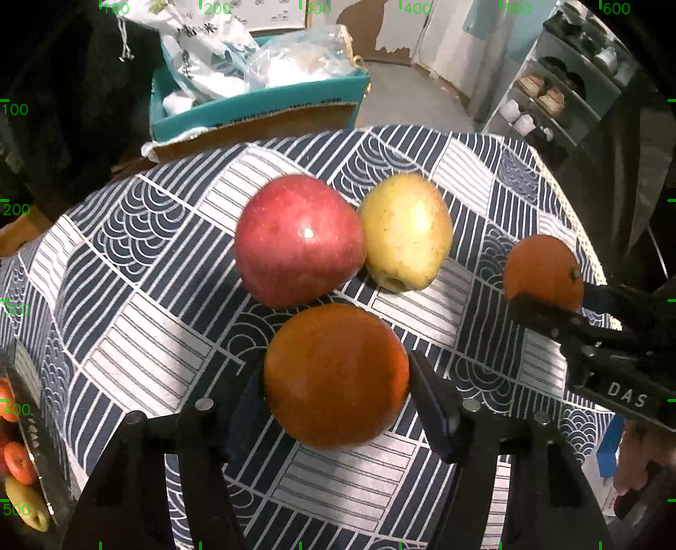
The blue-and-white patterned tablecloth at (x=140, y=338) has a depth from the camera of thirteen centimetres.
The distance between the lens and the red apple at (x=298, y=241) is eleven centimetres.
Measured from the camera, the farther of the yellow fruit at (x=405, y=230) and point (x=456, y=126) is point (x=456, y=126).
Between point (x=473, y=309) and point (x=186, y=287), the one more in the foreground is point (x=186, y=287).
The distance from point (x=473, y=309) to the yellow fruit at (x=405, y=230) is eleven centimetres.
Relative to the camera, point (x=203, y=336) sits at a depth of fifteen centimetres.
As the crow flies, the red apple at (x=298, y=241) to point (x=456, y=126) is one hundred twenty-five centimetres.
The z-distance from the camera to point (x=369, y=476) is thirteen centimetres.
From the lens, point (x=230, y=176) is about seventeen centimetres away.
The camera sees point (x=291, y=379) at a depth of nine centimetres.
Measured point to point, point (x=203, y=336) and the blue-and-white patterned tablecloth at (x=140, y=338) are five centimetres apart.
